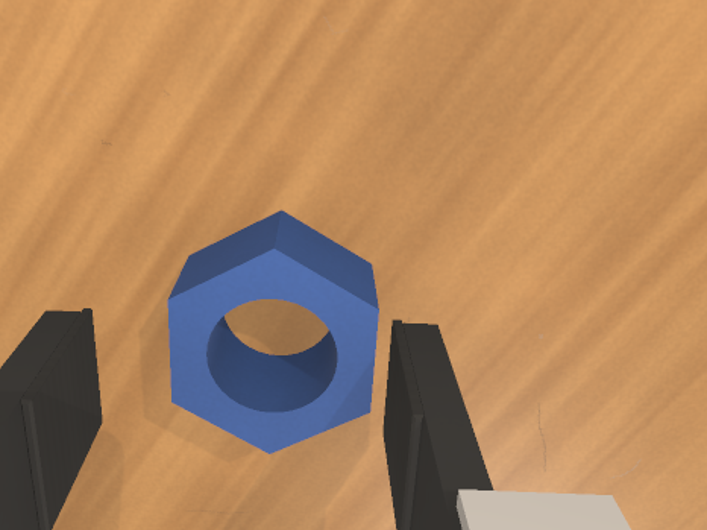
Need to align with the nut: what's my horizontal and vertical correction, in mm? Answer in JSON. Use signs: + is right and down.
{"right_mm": 2, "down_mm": 5}
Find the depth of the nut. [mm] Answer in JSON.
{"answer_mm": 115}
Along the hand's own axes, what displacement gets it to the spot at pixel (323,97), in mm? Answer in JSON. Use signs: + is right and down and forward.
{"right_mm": 13, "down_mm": -42, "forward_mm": 14}
